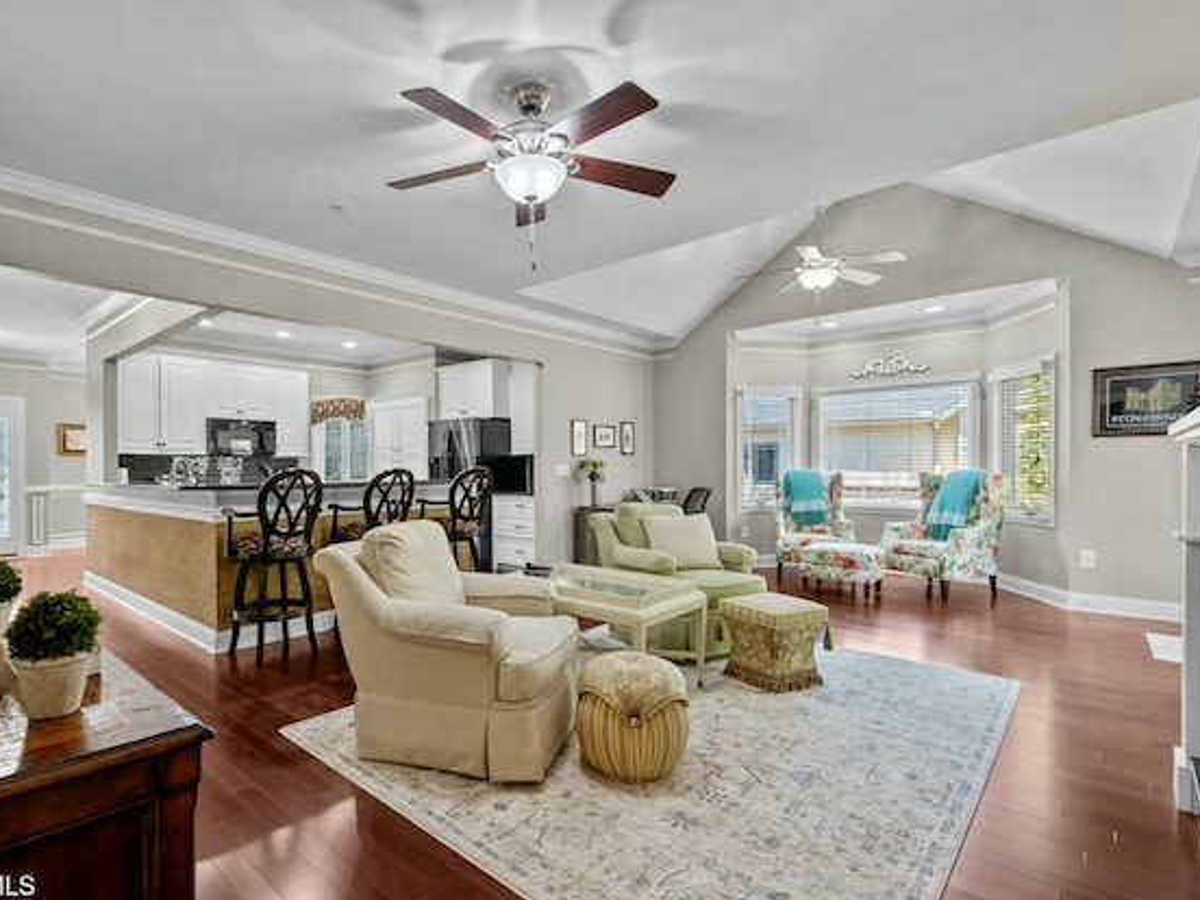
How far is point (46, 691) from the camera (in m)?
1.026
